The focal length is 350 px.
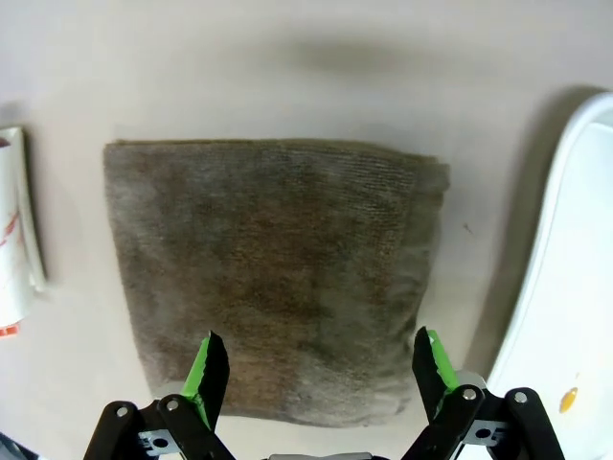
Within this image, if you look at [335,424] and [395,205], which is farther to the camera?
[335,424]

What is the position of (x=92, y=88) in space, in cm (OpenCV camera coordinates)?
(-11.1, -7.7, 14.6)

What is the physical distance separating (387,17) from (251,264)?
0.418ft

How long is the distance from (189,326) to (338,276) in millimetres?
86

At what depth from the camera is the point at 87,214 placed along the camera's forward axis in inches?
6.76

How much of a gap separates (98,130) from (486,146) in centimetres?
19.1

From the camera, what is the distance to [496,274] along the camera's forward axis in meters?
0.16

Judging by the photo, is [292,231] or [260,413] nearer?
[292,231]

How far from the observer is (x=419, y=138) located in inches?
5.66

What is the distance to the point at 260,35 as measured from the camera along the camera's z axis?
13.4 cm

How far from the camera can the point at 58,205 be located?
0.563 ft

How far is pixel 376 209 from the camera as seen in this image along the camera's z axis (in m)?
0.14

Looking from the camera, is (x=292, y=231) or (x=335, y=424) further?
(x=335, y=424)

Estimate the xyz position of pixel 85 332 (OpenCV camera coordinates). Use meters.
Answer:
(-0.154, 0.066, 0.204)

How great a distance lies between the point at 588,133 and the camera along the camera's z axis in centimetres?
12.9

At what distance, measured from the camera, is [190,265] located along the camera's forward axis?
0.17 meters

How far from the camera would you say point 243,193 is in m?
0.15

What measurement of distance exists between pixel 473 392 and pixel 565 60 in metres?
0.16

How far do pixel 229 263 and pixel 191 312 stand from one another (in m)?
0.04

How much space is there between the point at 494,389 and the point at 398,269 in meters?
0.12

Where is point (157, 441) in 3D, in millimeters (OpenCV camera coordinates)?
(-47, 64, 89)
